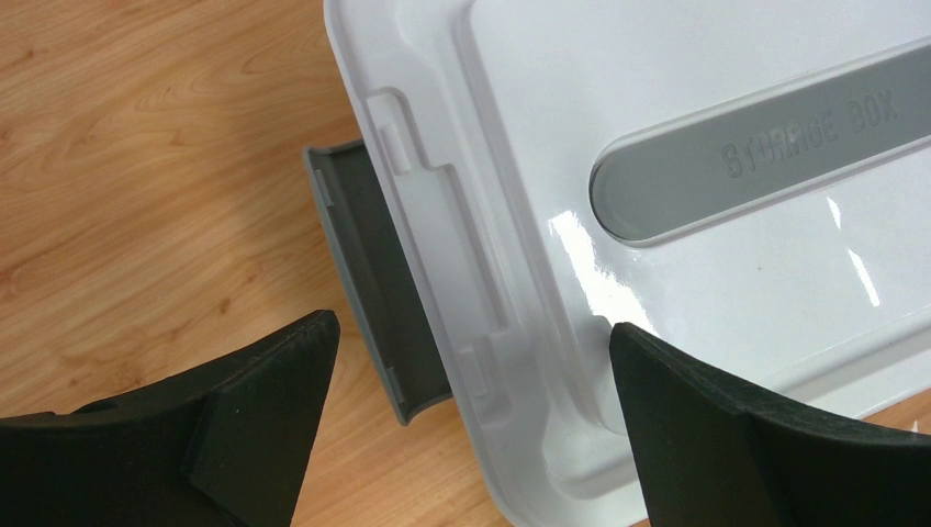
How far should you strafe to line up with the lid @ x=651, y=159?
5.7 cm to the right
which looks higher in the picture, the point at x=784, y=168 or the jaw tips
the point at x=784, y=168
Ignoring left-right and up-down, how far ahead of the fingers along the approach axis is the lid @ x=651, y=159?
4.4 cm
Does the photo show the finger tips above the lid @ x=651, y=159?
no
